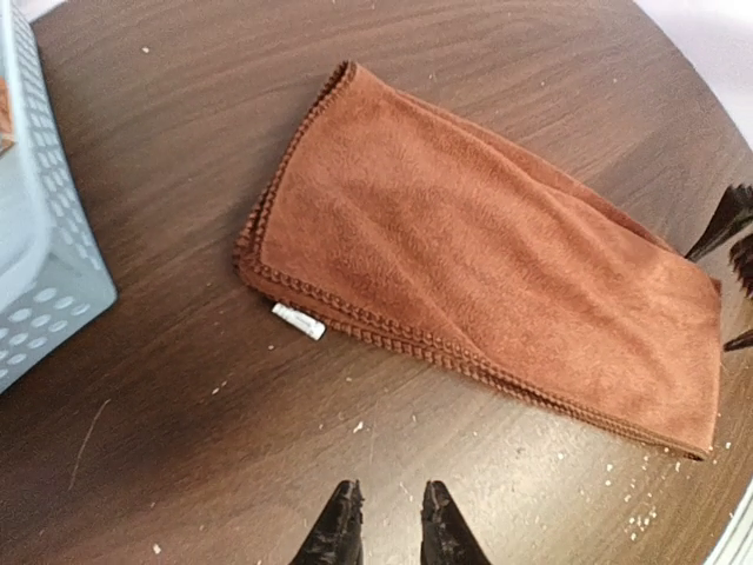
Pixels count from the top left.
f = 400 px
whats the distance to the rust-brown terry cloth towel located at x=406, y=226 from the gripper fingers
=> 5.4 inches
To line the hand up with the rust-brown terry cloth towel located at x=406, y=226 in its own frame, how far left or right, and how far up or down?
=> right 0.3 inches; up 1.4 inches
